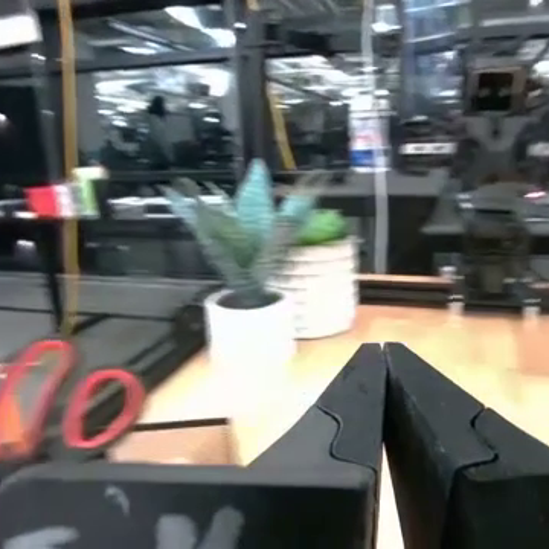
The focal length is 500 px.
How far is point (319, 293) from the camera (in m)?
0.646
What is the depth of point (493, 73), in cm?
48.6
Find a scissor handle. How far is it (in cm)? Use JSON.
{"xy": [102, 375], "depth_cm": 27.3}
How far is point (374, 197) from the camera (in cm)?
109.0
